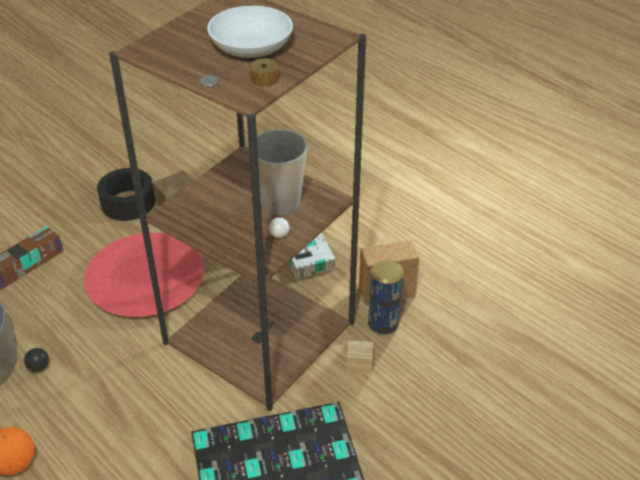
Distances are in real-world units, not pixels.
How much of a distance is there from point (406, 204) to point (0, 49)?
44.97 inches

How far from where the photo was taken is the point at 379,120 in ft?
6.41

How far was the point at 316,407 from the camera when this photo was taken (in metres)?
1.36

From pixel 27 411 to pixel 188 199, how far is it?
426 mm

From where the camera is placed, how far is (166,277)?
5.192 ft

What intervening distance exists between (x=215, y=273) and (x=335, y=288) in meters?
0.22

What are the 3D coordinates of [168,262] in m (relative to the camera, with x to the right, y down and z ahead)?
(-0.281, 0.042, 1.611)

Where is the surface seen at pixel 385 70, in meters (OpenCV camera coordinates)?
(0.159, -0.411, 2.108)

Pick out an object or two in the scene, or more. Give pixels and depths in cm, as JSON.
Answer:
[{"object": "cup", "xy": [281, 176], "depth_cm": 122.8}]

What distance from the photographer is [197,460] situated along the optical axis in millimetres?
1290

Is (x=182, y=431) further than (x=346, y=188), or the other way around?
(x=346, y=188)

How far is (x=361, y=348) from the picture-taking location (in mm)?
1417

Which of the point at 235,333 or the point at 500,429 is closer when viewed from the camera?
the point at 500,429

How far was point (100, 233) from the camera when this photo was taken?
1676 millimetres

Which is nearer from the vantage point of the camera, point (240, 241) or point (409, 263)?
point (240, 241)

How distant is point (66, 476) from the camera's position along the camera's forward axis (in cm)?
128.4

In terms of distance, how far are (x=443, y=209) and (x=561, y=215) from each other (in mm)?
232

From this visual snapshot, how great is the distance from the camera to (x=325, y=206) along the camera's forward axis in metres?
1.30
